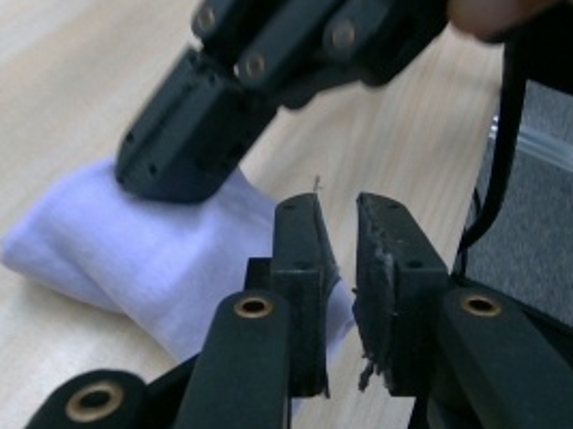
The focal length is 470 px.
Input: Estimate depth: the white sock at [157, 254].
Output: 4.5 in.
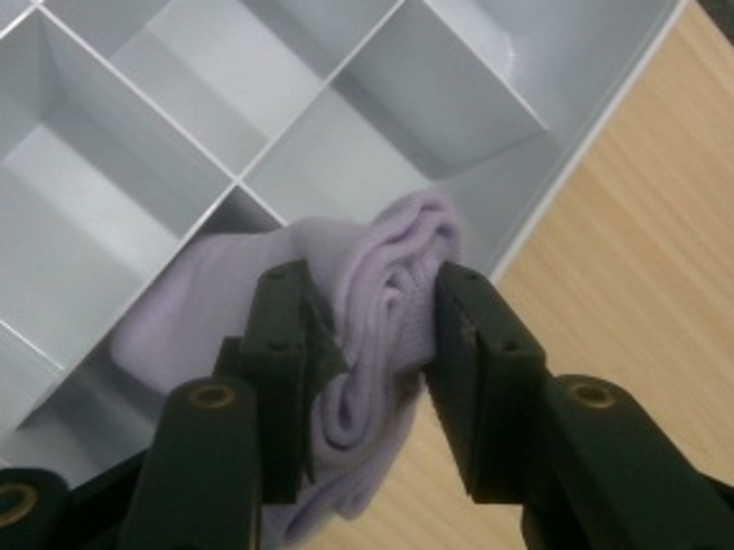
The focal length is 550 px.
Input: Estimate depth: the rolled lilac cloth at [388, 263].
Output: 3.8 in.
